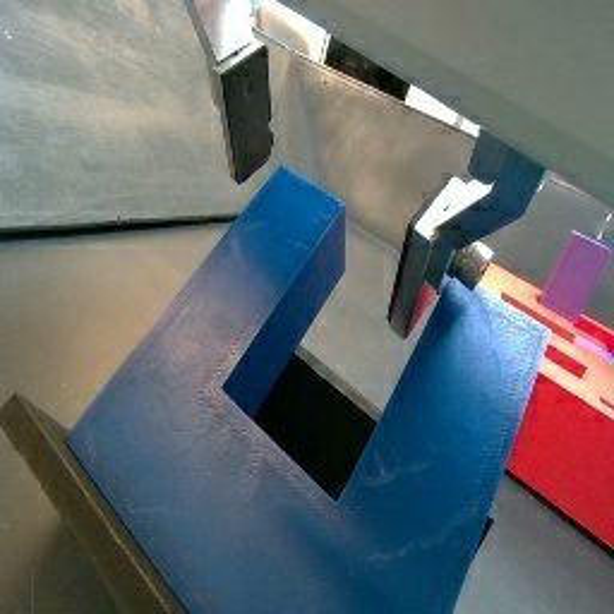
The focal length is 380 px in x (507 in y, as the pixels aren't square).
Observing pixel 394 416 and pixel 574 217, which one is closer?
pixel 394 416

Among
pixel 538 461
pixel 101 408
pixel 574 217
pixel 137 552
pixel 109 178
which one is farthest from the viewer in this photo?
pixel 574 217

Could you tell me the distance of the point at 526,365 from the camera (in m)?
0.101

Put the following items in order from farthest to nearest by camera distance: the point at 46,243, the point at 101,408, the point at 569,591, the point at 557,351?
1. the point at 557,351
2. the point at 46,243
3. the point at 569,591
4. the point at 101,408

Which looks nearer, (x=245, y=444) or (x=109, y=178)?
(x=245, y=444)

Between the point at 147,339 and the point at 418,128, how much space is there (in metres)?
0.495

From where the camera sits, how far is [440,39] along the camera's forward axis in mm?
64

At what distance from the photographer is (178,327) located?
0.121m

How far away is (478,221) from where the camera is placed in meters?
0.092

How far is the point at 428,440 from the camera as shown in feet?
0.312

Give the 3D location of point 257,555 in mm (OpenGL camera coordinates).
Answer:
(-10, -44, -87)

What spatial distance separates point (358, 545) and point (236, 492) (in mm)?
31

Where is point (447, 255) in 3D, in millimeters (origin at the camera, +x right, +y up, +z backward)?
(41, 11, -104)

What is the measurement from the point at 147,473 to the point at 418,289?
8.5 centimetres

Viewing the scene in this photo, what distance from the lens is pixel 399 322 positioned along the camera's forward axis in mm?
124

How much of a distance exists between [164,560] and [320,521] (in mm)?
38

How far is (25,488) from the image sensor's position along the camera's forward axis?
0.406 ft

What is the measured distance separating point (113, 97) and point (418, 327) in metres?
0.306

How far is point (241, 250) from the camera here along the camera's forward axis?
0.128m

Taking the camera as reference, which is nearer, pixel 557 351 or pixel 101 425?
pixel 101 425

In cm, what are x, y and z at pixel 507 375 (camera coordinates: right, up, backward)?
(5.6, -1.4, -10.1)

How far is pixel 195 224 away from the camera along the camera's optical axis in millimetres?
349

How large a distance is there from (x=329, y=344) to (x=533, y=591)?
155 mm
